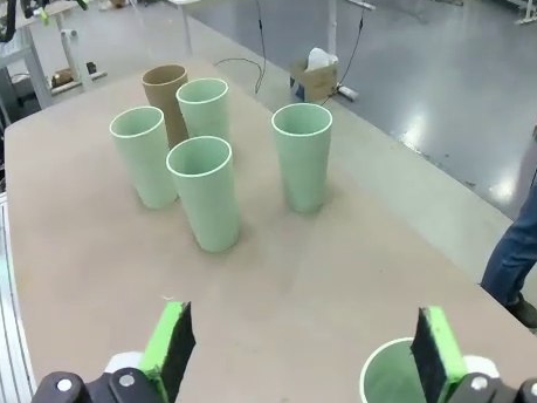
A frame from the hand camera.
The green cup located at (x=308, y=117) measures 7 cm across.
The distance of the green cup located at (x=308, y=117) from the brown cup located at (x=163, y=81) is about 34 cm.
Based on the photo, the length of the green cup located at (x=308, y=117) is estimated at 17 cm.
